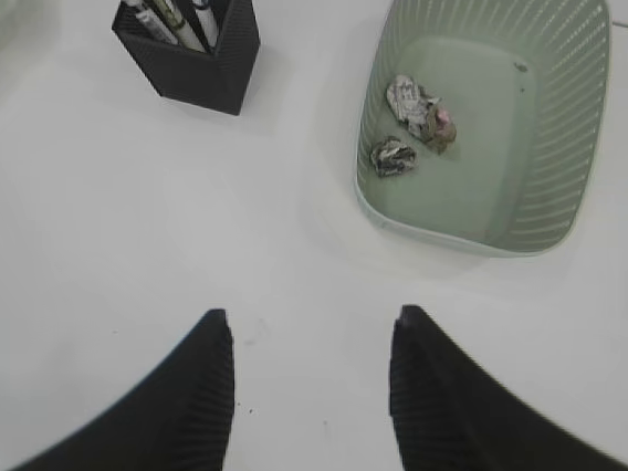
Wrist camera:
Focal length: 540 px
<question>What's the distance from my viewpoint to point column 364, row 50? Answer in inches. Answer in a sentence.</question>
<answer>The range from the camera to point column 364, row 50 is 18.4 in.</answer>
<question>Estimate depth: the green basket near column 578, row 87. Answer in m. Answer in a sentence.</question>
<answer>The camera is separated from the green basket near column 578, row 87 by 0.401 m.</answer>
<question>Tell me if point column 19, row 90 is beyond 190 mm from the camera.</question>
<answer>Yes.</answer>
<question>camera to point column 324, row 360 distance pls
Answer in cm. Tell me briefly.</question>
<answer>Point column 324, row 360 sits 43.0 cm from the camera.</answer>
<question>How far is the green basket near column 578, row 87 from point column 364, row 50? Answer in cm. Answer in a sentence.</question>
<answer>The direct distance between the green basket near column 578, row 87 and point column 364, row 50 works out to 17.5 cm.</answer>
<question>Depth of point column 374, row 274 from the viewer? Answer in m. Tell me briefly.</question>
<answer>The depth of point column 374, row 274 is 0.439 m.</answer>
